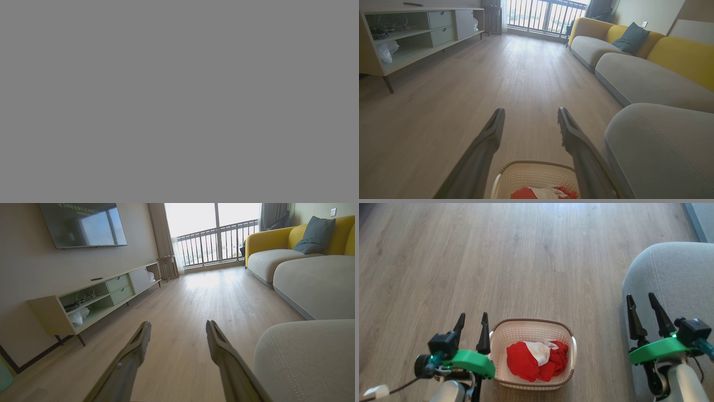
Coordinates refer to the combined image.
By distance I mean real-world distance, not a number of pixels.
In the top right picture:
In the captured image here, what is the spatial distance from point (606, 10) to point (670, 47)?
2.11m

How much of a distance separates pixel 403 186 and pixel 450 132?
10.89 inches

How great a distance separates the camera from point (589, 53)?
186.6 cm

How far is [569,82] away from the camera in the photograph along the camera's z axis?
1475 mm

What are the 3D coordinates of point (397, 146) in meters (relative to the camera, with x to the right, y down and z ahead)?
(-0.636, 0.238, 0.597)

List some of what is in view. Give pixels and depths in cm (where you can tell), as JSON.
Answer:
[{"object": "low cabinet", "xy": [414, 36]}, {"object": "dark pillow", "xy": [632, 37], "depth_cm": 168.1}, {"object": "balcony railing", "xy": [547, 16], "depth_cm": 328.2}]

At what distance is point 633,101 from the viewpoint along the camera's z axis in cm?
105.1

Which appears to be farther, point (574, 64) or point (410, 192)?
point (574, 64)

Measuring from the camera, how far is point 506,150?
66.8 cm

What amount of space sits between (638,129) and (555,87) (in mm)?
858

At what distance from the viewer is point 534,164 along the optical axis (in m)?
0.48

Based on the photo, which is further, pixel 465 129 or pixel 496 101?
pixel 496 101

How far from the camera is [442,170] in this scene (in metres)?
0.55

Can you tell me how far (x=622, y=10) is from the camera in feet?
8.40

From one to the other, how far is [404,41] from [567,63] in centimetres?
185.2

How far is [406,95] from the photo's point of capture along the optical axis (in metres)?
0.89

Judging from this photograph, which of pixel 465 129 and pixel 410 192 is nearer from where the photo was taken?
pixel 410 192

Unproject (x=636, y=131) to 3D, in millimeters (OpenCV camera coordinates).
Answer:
(400, 141, 528)
